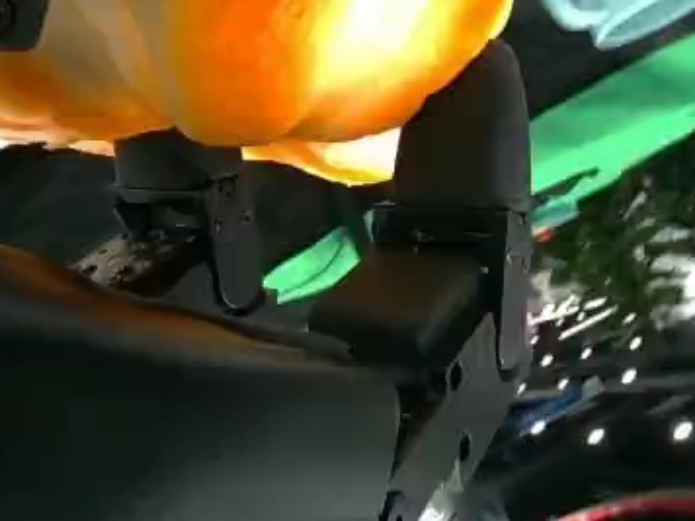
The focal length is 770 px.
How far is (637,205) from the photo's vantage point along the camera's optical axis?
178.77 inches

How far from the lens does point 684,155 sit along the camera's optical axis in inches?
172.35

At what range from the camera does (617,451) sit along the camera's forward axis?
5.26 metres

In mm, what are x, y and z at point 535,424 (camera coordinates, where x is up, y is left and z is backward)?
(-1169, -1354, -5518)

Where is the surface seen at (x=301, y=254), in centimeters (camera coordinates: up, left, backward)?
(0.7, 4.6, -80.9)

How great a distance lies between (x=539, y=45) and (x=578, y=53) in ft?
0.18

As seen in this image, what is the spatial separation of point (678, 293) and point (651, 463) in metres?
1.29

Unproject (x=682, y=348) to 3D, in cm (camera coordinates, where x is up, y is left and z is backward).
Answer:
(-59.8, -226.6, -508.2)

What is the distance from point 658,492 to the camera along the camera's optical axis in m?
5.07

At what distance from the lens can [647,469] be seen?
5.17m

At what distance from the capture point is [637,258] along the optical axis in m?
4.62

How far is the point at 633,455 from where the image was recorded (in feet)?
17.08

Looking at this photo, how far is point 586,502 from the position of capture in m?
5.36

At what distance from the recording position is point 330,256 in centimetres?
84.1
